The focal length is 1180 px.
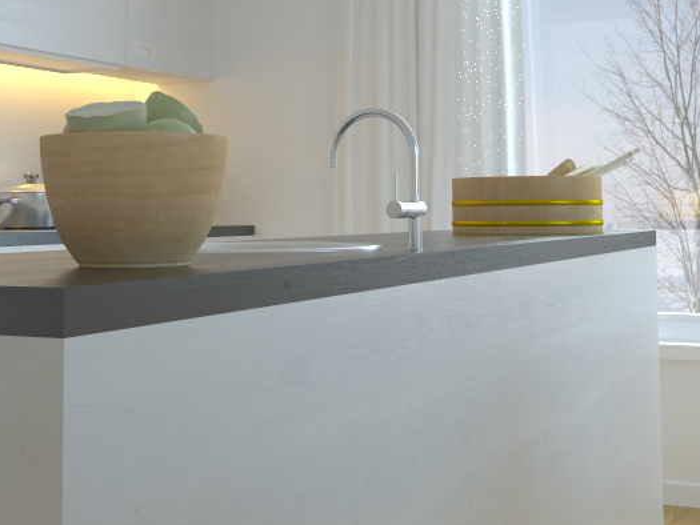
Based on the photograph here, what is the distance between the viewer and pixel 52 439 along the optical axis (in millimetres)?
949

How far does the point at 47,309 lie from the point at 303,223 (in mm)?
3763

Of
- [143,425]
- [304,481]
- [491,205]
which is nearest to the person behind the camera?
[143,425]

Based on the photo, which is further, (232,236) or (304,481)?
(232,236)

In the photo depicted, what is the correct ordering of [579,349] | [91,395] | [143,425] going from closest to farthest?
[91,395] < [143,425] < [579,349]

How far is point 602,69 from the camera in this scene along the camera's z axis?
14.0ft

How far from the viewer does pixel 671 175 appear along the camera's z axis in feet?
13.7

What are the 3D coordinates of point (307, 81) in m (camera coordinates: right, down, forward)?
(-0.17, -0.72, 4.67)

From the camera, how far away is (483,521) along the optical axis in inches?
73.1

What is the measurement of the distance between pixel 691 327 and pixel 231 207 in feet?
6.11

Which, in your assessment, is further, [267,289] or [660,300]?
[660,300]

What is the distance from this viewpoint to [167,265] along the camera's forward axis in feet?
4.14

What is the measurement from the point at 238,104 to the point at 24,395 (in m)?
3.93

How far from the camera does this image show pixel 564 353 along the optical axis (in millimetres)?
2284

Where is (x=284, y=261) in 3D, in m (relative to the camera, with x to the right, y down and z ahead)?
(-0.08, 0.00, 1.38)

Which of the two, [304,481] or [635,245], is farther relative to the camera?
[635,245]

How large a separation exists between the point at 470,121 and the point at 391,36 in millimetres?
469

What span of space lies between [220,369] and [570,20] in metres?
3.43

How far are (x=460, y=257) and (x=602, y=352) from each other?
896mm

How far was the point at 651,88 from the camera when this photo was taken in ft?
13.7

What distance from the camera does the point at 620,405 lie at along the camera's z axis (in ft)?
8.89

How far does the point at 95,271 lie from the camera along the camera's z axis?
1195 millimetres

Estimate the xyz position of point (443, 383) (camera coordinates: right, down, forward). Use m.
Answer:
(0.13, 0.17, 1.70)
